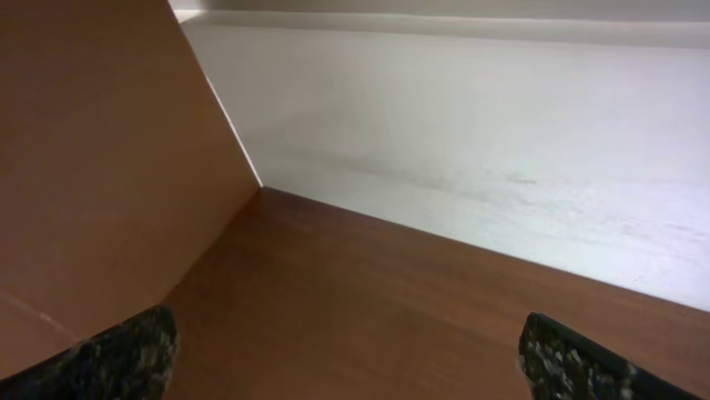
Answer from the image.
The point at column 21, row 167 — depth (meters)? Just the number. 0.44
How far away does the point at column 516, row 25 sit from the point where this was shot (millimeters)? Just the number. 354
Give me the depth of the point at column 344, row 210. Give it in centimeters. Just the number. 74
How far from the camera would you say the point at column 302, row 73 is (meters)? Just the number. 0.53
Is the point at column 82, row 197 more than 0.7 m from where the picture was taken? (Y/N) N
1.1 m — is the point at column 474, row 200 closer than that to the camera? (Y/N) Y
